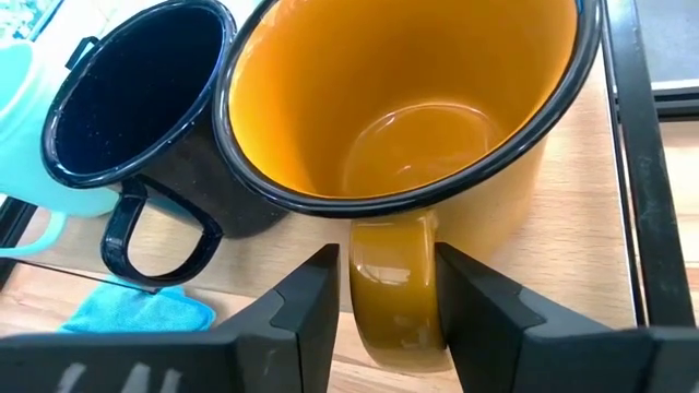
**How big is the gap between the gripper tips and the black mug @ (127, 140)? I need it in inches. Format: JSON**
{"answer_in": 6.5}

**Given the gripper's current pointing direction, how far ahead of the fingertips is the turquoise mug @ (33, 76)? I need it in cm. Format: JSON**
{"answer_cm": 9.9}

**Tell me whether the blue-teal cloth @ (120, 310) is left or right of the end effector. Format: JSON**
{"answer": "left"}

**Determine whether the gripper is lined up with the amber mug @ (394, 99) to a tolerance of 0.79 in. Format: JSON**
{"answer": false}

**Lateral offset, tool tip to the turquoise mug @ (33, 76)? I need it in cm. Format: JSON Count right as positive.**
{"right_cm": -18.0}

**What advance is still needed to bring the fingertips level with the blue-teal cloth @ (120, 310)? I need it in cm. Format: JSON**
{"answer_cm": 20.0}

